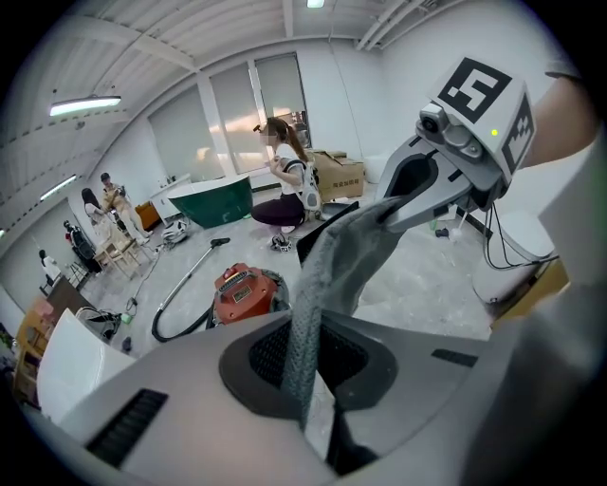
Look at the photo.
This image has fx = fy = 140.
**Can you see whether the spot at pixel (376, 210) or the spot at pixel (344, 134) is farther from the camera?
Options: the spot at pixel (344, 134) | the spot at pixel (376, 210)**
the spot at pixel (344, 134)

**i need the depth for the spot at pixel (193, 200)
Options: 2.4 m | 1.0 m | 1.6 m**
1.6 m

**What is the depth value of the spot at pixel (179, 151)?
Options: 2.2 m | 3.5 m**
2.2 m

